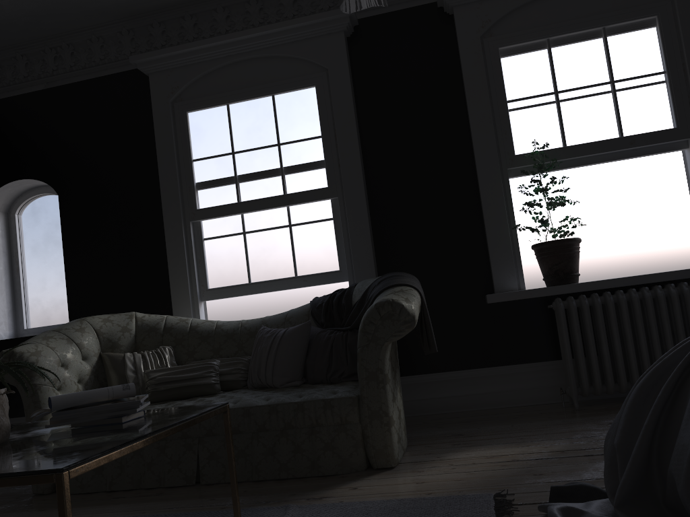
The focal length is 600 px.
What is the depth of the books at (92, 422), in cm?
239.0
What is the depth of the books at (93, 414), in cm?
239.2
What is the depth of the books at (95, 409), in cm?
238.5
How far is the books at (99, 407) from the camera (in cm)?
238.3
